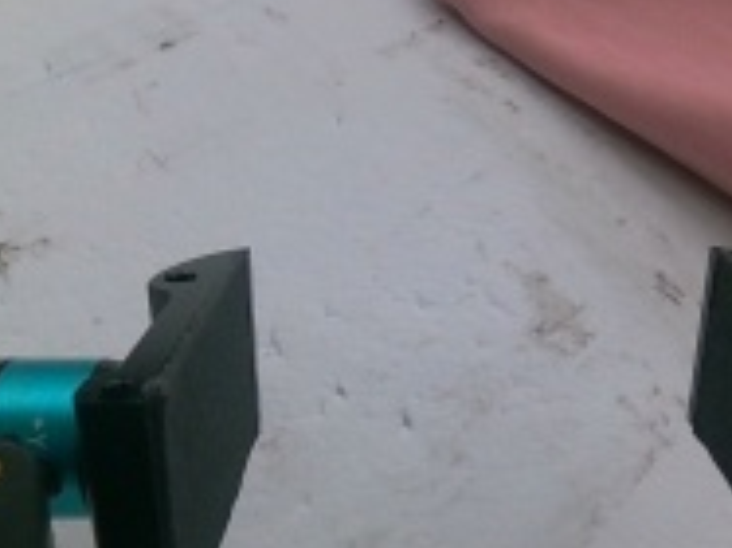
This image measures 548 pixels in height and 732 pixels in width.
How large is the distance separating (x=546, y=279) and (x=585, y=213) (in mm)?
26

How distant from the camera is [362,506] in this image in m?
0.151

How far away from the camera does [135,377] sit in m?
0.076

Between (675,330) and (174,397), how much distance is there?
0.142m

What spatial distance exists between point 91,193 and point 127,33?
5.7 cm

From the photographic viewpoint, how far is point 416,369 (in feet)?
0.563

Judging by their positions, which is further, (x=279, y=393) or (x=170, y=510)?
(x=279, y=393)

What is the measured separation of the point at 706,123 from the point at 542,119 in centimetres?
4.2

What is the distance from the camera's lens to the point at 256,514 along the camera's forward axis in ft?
0.485

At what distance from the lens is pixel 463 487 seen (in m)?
0.157

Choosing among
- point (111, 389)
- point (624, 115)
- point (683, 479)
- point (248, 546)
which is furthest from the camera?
point (624, 115)

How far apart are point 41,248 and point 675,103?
0.153 meters

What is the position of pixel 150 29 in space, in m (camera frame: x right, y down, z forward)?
(-0.056, -0.063, 0.226)

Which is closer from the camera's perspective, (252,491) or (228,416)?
(228,416)

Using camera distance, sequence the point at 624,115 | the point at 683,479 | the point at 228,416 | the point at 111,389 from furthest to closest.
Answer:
the point at 624,115
the point at 683,479
the point at 228,416
the point at 111,389

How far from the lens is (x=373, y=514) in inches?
5.93

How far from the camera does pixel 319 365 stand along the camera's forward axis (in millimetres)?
169

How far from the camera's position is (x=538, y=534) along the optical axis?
0.502 ft

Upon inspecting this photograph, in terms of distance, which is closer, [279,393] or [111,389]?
[111,389]

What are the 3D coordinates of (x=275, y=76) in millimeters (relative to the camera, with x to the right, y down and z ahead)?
(-23, -51, 222)

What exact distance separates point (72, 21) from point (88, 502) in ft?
0.569

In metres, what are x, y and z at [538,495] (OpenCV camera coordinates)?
(0.033, 0.042, 0.158)

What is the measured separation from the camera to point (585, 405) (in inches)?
6.78
